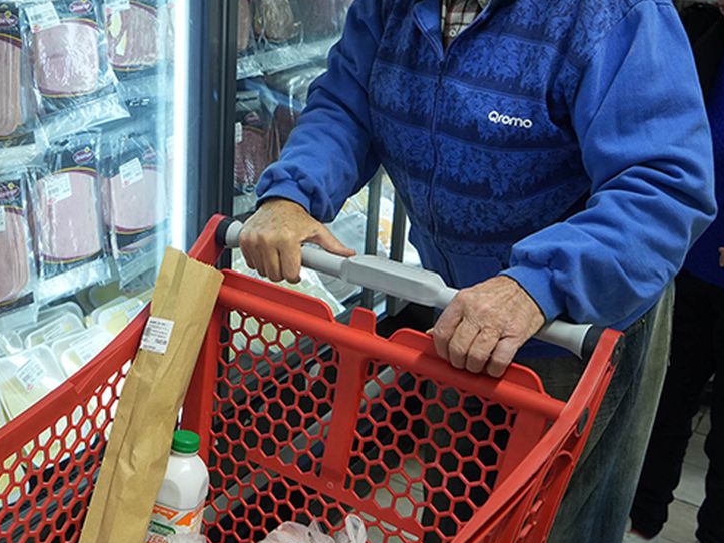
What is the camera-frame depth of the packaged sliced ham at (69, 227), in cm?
239.6
